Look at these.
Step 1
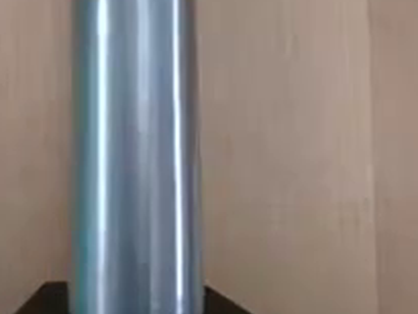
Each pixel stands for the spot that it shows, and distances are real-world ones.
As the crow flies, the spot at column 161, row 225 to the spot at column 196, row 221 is 0.6cm.
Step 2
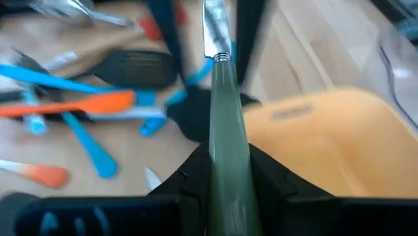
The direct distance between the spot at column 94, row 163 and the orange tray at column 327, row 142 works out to 26.8cm.
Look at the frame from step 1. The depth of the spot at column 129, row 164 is 8.6cm.
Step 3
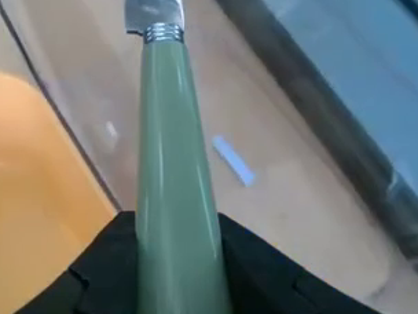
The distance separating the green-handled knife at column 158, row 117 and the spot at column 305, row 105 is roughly 24.7cm.
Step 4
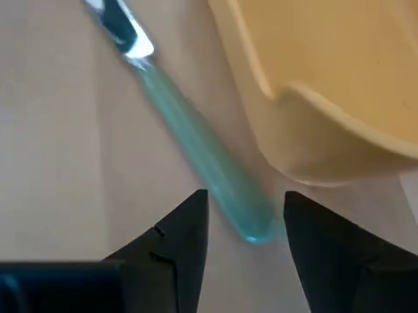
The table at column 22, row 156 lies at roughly 12.9cm from the camera.
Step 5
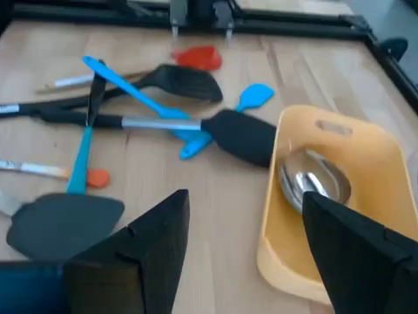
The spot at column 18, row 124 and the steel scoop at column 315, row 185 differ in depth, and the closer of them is the steel scoop at column 315, row 185.
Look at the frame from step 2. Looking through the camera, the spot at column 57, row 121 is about 27.6cm away.
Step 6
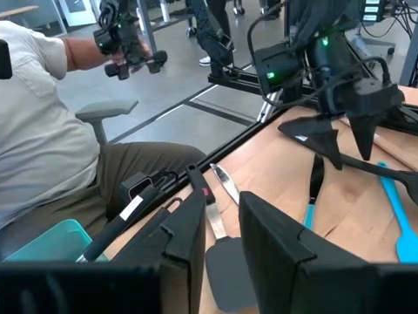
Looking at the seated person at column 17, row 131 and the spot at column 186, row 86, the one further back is the spot at column 186, row 86.
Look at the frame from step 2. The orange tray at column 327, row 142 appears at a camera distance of 23.6cm.
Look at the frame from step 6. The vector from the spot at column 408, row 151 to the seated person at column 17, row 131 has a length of 77.1cm.
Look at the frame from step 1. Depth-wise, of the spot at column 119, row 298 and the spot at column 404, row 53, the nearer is the spot at column 119, row 298.
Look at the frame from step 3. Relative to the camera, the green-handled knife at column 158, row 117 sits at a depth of 10.2cm.
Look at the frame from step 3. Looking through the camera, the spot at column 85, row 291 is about 6.5cm away.
